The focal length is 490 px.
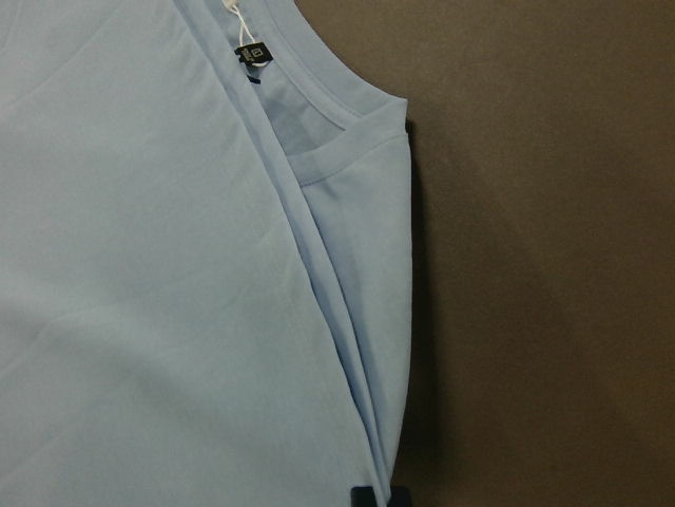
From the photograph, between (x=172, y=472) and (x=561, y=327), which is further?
(x=172, y=472)

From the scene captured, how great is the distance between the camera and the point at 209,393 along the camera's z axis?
0.765 ft

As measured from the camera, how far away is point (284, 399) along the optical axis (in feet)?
0.71

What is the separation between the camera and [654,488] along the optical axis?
161mm

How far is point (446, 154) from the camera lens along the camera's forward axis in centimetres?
21.4

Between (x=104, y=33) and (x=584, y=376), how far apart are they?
341 millimetres

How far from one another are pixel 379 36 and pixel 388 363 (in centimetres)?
15.7

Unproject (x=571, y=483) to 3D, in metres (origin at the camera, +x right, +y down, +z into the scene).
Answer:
(0.081, 0.081, 0.170)

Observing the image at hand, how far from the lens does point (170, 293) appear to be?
0.837ft

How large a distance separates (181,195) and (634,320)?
21.9 cm

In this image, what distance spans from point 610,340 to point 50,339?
28.6 centimetres

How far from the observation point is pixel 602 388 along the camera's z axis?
17.3 centimetres

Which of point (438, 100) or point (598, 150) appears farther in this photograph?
point (438, 100)

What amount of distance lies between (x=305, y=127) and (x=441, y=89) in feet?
0.22

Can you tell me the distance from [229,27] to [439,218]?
0.17 metres

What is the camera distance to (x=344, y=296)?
0.711 ft

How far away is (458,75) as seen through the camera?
0.22 metres

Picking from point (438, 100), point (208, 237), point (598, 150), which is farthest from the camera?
point (208, 237)

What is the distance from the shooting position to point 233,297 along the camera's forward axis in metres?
0.24

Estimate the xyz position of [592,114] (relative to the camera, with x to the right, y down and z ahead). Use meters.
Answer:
(0.101, -0.055, 0.194)

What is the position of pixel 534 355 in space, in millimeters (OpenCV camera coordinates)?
(73, 39, 183)

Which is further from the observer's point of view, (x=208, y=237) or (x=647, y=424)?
(x=208, y=237)

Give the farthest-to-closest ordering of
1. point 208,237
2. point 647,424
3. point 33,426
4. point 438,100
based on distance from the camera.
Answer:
1. point 33,426
2. point 208,237
3. point 438,100
4. point 647,424
